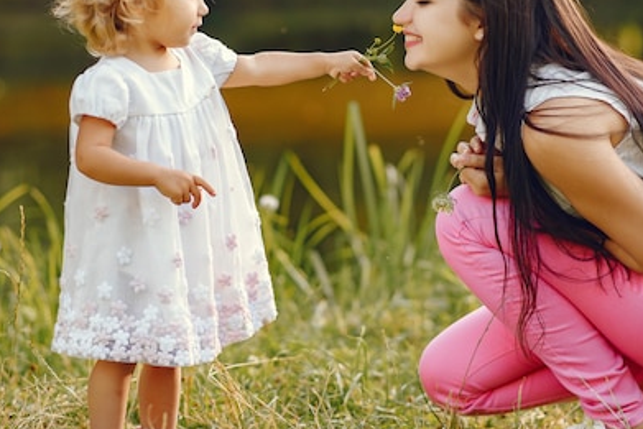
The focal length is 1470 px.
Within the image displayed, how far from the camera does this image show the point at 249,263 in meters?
2.47

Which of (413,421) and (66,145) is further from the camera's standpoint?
(66,145)

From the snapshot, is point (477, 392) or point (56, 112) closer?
point (477, 392)

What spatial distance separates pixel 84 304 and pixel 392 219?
2.04m

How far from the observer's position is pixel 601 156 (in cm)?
226

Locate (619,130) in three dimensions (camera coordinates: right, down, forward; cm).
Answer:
(47, -13, 232)

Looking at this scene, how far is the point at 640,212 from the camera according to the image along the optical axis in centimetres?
230

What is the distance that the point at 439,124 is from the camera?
8.94m

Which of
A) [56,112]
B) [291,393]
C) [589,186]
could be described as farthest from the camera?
[56,112]

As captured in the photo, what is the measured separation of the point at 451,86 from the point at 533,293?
0.49 m

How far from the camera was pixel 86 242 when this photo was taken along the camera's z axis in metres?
2.34

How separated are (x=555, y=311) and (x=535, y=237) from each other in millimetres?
136

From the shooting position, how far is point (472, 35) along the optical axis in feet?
7.85

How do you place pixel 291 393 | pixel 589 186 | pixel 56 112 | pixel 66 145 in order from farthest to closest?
1. pixel 56 112
2. pixel 66 145
3. pixel 291 393
4. pixel 589 186

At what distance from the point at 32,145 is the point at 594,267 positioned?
637 cm

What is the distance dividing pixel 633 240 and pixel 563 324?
20 cm

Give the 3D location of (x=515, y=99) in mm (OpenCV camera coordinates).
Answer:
(307, -182, 2318)

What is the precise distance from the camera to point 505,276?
241cm

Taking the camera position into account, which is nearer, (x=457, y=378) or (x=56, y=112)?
(x=457, y=378)

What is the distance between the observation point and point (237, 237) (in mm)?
2435

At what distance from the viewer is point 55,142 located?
8.54 m

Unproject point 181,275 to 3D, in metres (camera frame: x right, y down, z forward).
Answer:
(-0.22, 0.09, 2.31)

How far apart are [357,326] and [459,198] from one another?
3.61 feet
